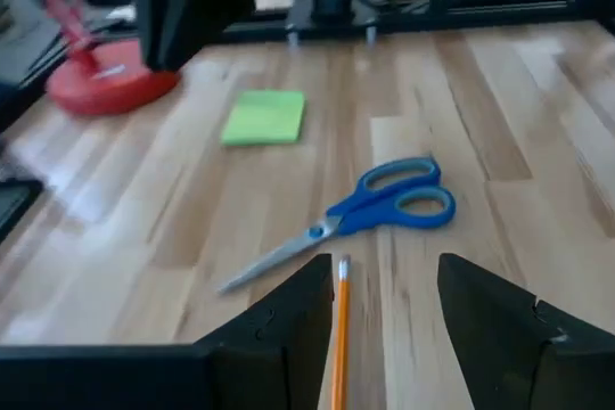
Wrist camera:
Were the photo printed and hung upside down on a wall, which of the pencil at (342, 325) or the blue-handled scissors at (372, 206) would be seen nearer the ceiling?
the pencil

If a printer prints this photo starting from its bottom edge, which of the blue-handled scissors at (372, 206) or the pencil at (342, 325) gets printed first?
the pencil

